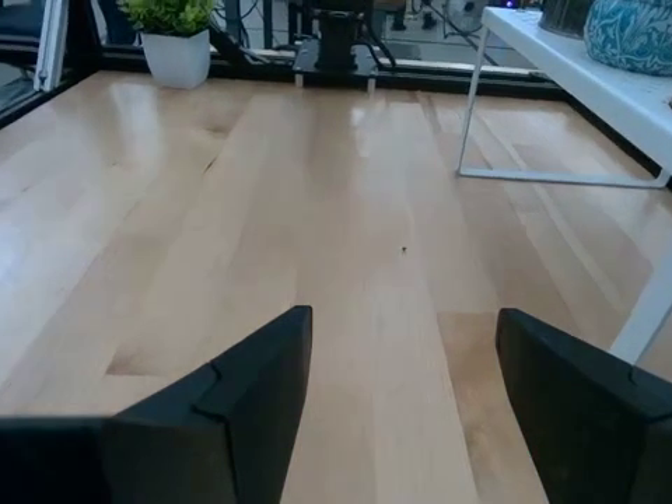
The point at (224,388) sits 7 cm from the camera.
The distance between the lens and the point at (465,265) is 34 cm.
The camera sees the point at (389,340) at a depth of 27 cm.
